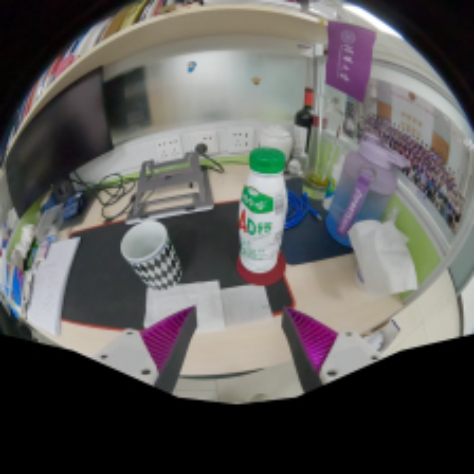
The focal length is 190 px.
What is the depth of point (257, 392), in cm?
79.8
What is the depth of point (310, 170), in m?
0.458
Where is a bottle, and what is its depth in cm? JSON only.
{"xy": [263, 204], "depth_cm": 20.8}
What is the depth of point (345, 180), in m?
0.280
